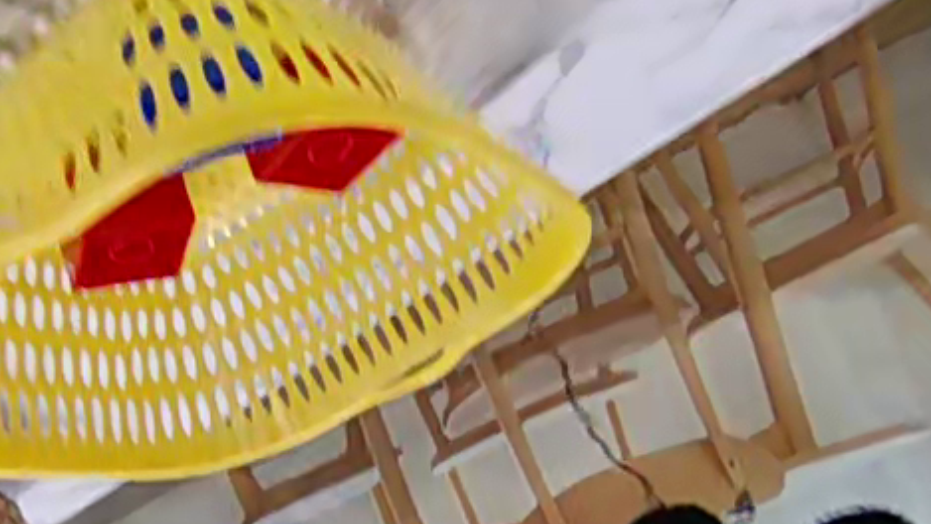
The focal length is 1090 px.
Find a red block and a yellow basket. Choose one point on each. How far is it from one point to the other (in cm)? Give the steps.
Red block: pixel (132, 251), depth ≈ 30.0 cm
Yellow basket: pixel (175, 374), depth ≈ 35.1 cm
Difference in the image plane ≈ 3.3 cm
Depth difference = 35.1 - 30.0 = 5.1 cm
Straight-line distance = √(difference in the image plane² + depth difference²) = √(3.3² + 5.1²) = 6.1 cm
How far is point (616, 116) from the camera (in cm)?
38.3
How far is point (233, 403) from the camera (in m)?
0.356
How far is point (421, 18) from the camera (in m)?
0.294
